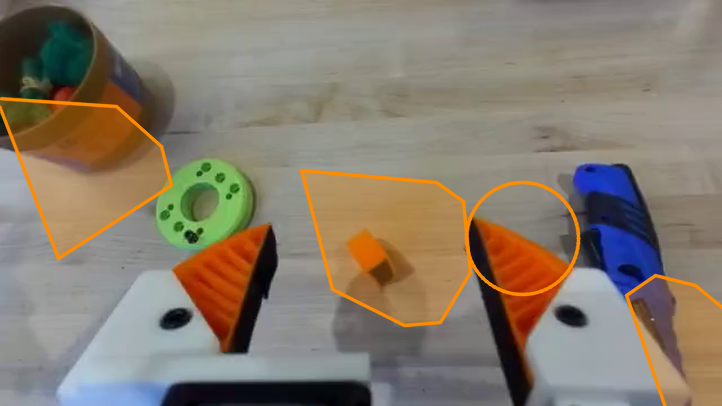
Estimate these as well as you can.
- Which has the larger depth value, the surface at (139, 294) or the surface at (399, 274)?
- the surface at (399, 274)
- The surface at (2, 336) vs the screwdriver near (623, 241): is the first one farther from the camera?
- yes
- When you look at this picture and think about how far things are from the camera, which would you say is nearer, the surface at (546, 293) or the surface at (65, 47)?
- the surface at (546, 293)
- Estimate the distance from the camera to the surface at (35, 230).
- 0.416 m
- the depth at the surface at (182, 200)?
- 0.386 m
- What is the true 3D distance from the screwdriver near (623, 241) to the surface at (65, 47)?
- 0.490 m
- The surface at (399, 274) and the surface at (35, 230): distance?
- 0.370 m
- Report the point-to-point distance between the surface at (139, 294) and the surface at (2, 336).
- 0.387 m
